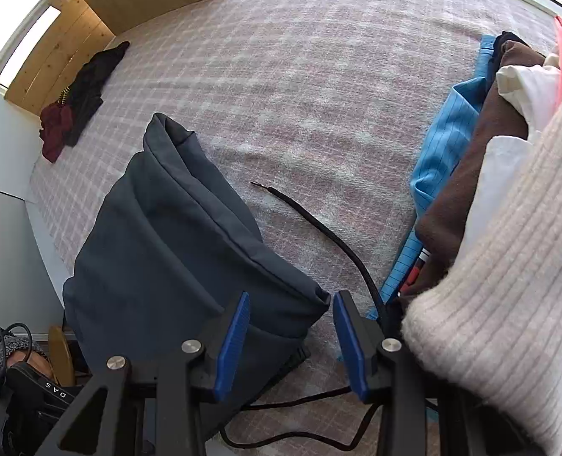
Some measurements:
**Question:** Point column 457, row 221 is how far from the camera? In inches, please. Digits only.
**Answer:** 4.1

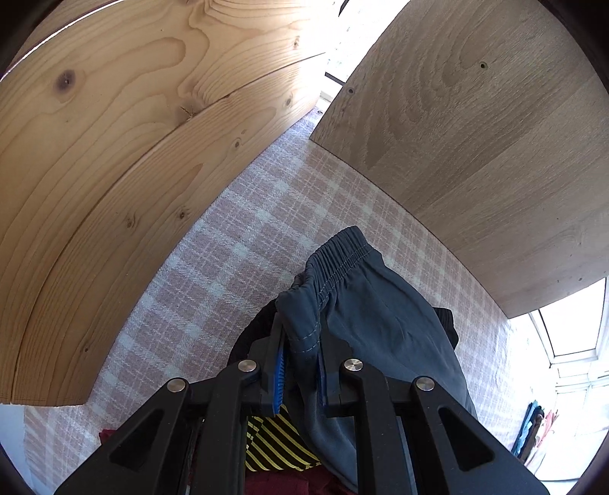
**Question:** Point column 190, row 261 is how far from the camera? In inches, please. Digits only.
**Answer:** 6.8

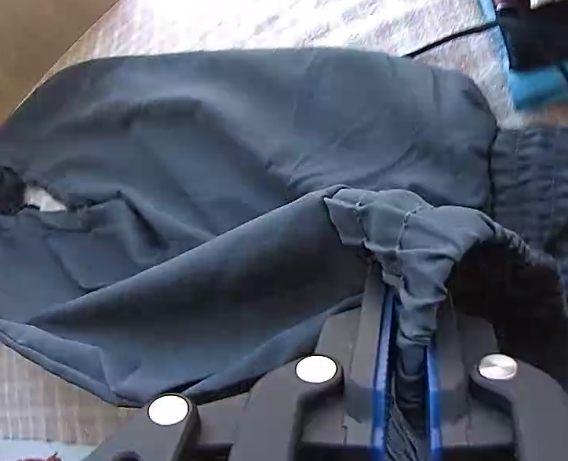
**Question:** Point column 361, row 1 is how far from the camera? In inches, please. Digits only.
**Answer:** 13.0

